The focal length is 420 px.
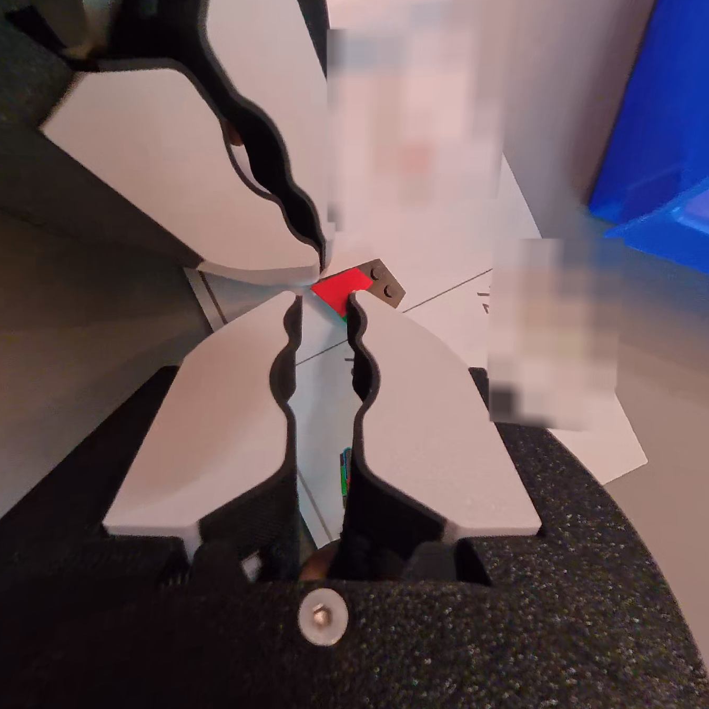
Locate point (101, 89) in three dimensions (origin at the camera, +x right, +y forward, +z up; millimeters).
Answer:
(-43, 66, 45)

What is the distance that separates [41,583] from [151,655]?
0.021 metres

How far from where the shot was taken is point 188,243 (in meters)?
0.092

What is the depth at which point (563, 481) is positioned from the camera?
0.074m

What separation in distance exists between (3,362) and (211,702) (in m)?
0.146

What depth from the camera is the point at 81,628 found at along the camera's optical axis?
5.0cm

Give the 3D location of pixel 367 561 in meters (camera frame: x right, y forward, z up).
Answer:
(0.002, 0.098, -0.045)

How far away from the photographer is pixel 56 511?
6.4cm

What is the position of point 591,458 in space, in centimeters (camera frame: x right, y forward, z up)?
(9.0, 17.4, -3.9)

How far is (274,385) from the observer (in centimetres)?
9.1

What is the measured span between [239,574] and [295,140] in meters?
0.096

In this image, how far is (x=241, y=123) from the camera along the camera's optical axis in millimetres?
100

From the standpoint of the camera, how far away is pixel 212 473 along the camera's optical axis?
0.071 meters

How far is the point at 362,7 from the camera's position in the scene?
0.486ft

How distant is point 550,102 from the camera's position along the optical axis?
0.534ft
